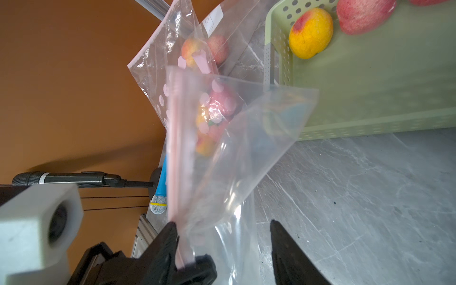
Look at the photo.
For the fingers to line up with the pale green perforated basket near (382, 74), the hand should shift twenty-one centimetres right.
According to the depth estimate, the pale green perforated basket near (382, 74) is twenty-one centimetres from the camera.
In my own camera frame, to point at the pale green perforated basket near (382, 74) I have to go up.
